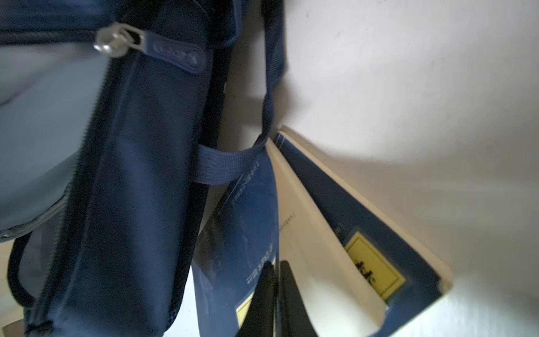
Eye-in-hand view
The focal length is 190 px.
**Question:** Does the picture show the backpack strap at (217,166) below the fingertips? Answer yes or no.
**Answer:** No.

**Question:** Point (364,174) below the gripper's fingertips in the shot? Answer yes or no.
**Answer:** No.

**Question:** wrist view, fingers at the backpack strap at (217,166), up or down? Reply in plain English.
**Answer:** Seen from the hand camera, aiming at the backpack strap at (217,166) calls for a shift up.

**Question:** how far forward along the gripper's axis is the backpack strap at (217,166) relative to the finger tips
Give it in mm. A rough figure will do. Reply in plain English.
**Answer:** The approach-axis offset between the TCP and the backpack strap at (217,166) is 57 millimeters.

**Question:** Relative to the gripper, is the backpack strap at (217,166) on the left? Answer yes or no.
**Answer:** Yes

